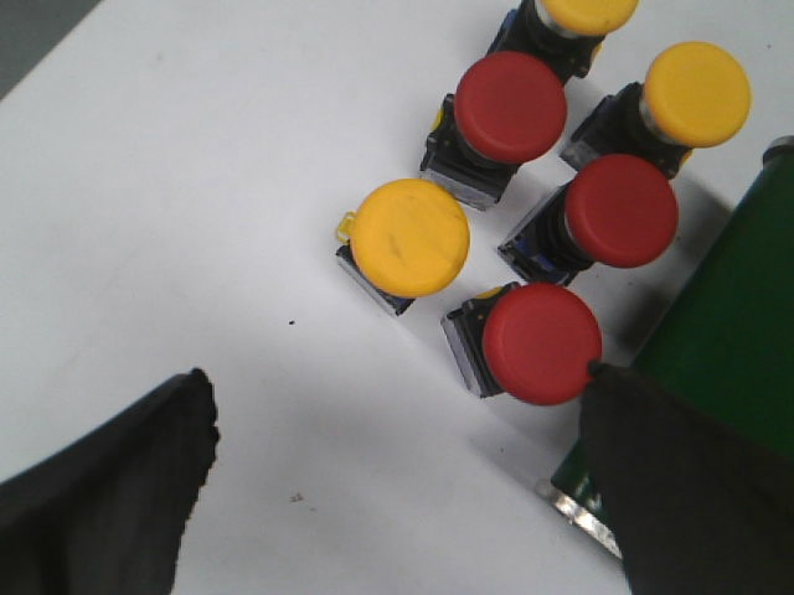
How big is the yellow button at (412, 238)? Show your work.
True size ≈ 3.8 cm
Opposite edges: (350, 238), (468, 238)
Apparent size = 468 − 350 = 118 px
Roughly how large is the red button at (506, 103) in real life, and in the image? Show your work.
True size ≈ 3.8 cm
Opposite edges: (470, 67), (550, 147)
Apparent size = √((550 − 470)² + (147 − 67)²) = 113 px
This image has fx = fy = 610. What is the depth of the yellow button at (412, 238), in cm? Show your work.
Depth = focal length × true size / apparent size = 610 × 3.8 / 118 = 19.6 cm
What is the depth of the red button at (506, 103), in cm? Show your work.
Depth = focal length × true size / apparent size = 610 × 3.8 / 113 = 20.5 cm
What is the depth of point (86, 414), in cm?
24.5
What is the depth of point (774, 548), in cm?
6.4
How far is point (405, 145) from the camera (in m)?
0.272
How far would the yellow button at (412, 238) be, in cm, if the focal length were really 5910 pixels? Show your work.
Depth = focal length × true size / apparent size = 5910 × 3.8 / 118 = 190.3 cm
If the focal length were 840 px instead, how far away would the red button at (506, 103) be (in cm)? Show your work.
Depth = focal length × true size / apparent size = 840 × 3.8 / 113 = 28.2 cm
